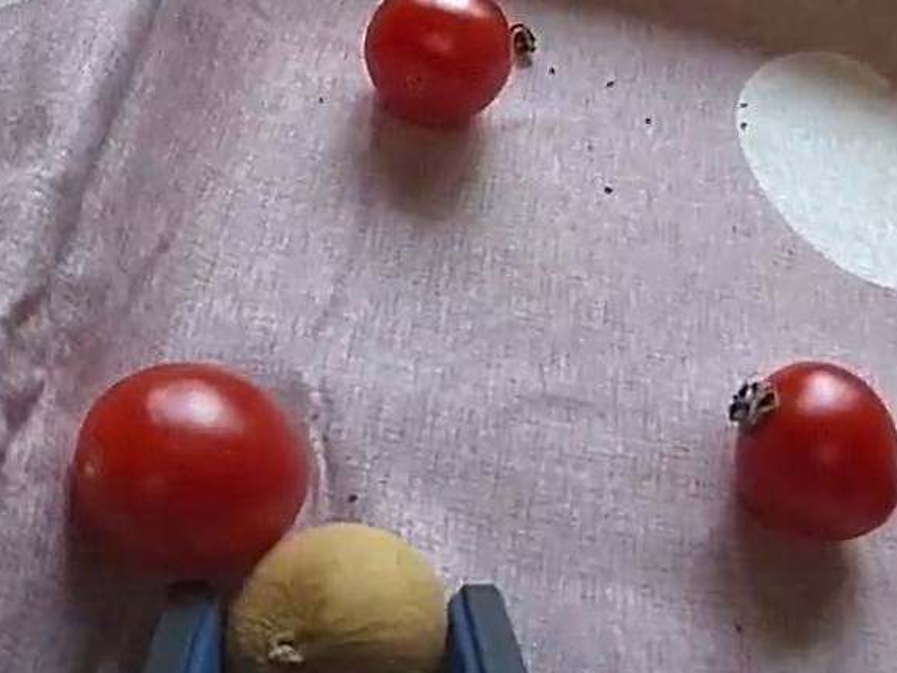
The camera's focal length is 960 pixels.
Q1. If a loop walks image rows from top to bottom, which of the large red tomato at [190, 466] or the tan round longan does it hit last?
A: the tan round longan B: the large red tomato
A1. A

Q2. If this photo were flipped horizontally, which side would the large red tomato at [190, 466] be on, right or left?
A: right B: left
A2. A

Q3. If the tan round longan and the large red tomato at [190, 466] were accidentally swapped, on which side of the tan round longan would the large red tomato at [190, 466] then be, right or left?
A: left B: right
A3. B

